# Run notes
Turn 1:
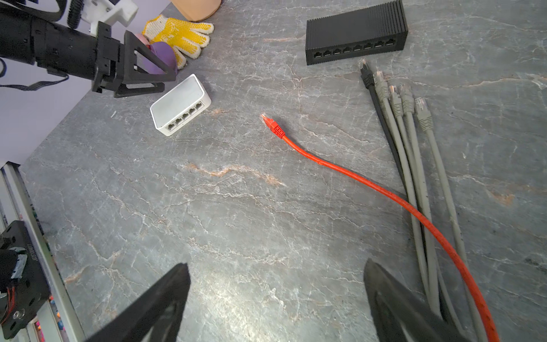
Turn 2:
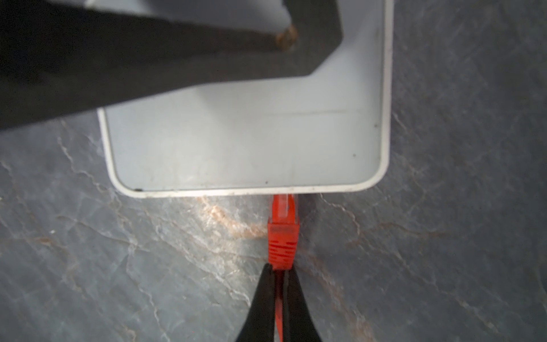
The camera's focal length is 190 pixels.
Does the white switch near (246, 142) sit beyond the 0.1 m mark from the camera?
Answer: no
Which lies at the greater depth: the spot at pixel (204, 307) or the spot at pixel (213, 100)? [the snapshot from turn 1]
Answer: the spot at pixel (213, 100)
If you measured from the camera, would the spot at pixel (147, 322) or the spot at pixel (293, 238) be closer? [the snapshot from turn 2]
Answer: the spot at pixel (293, 238)
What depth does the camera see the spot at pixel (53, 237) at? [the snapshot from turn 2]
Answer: about 0.106 m
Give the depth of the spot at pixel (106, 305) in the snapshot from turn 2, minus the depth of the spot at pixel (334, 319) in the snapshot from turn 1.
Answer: -0.077 m
